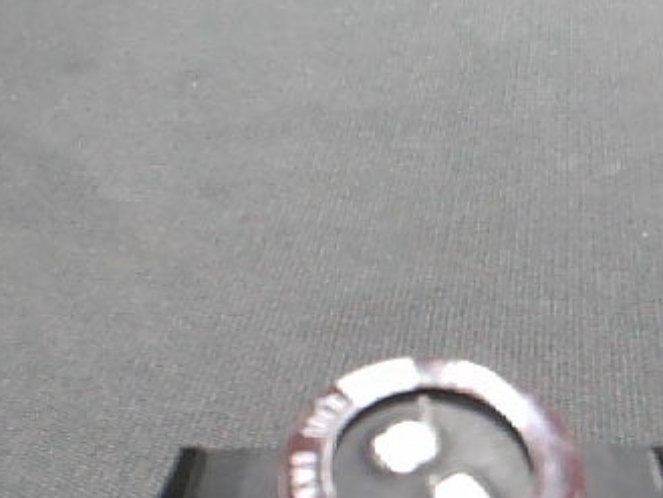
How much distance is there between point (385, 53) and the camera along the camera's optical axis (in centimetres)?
49.2

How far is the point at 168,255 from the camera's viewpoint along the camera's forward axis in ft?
1.175

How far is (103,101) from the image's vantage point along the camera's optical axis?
441 millimetres

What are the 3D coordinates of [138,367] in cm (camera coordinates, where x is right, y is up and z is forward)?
(-5.9, -3.7, 31.3)

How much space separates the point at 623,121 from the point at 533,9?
0.122m

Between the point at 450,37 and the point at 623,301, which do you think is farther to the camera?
the point at 450,37

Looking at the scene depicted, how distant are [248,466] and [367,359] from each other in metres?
0.216

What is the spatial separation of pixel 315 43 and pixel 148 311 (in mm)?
211

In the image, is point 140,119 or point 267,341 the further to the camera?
point 140,119

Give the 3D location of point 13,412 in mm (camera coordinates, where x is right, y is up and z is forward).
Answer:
(-91, -47, 298)

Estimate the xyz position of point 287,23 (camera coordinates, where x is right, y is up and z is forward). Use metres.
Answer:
(-0.023, 0.116, 0.514)

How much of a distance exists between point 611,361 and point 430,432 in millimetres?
236

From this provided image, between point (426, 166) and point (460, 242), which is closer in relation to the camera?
point (460, 242)

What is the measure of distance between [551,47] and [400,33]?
7.8 cm

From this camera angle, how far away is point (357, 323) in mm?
333

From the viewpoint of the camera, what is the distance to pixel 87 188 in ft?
1.275

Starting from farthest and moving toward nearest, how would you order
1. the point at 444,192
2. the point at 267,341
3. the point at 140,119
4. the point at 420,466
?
the point at 140,119, the point at 444,192, the point at 267,341, the point at 420,466

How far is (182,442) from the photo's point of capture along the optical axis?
0.287 m

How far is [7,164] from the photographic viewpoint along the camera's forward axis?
399mm

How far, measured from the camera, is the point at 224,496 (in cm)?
10.1

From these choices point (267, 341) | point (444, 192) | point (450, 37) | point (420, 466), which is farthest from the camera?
point (450, 37)

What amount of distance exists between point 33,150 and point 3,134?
1.8 cm

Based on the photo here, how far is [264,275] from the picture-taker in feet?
1.152
